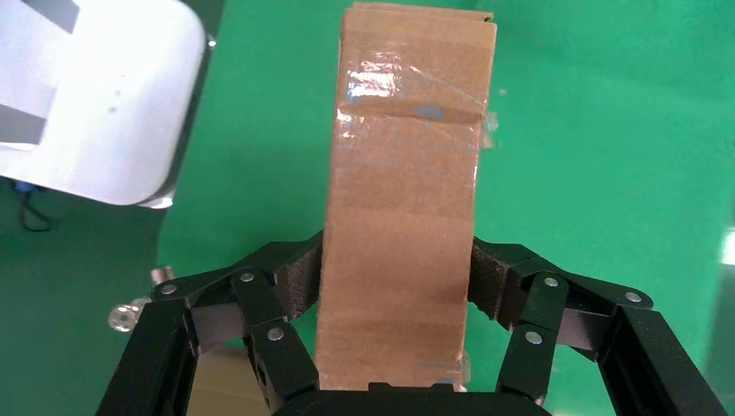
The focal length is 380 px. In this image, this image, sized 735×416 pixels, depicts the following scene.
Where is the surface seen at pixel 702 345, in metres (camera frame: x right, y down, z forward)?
(0.353, 0.142, 0.398)

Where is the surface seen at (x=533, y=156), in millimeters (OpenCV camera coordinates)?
(179, -61, 413)

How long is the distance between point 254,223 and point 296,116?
127 millimetres

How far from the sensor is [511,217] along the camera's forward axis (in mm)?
409

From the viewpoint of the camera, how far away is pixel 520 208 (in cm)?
41.0

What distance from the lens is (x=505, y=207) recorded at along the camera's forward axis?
1.345 feet

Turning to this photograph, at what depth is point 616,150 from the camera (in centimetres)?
41.1

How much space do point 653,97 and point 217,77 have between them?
48.7 centimetres

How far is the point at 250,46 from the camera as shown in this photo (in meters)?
0.426

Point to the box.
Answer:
[402, 200]

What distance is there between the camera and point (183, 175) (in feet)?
1.371

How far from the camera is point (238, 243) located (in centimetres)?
41.2

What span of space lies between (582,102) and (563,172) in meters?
0.082

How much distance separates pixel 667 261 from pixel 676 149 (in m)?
0.123

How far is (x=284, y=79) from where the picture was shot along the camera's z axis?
42.2 centimetres
